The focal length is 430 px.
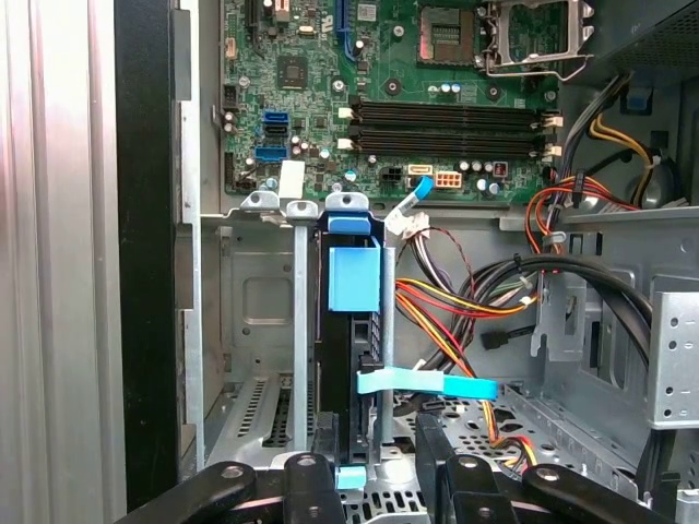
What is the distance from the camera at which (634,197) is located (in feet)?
1.021

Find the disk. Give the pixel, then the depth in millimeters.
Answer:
[352, 361], 181 millimeters

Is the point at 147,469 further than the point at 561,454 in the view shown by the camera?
No

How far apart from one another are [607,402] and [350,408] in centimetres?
18.0

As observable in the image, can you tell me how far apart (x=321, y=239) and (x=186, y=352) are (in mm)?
67

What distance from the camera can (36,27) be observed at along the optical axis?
0.301 m

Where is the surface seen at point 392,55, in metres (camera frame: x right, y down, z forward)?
(0.031, -0.152, 0.307)

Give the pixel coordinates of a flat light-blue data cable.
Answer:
[426, 382]

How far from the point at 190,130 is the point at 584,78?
29.5 cm

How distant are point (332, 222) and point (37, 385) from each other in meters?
0.294

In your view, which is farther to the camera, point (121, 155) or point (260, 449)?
point (260, 449)

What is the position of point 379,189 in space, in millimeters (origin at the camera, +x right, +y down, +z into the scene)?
(22, -57, 312)

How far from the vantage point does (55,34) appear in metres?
0.303

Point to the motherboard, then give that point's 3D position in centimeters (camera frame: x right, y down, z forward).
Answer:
(360, 88), at (0.8, -12.6, 30.4)

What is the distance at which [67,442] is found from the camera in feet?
1.068

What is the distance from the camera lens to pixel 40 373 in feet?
1.050

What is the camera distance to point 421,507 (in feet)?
0.632

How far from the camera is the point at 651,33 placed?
0.247 m

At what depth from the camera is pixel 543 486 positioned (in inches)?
3.97

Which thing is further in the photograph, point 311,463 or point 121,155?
point 121,155
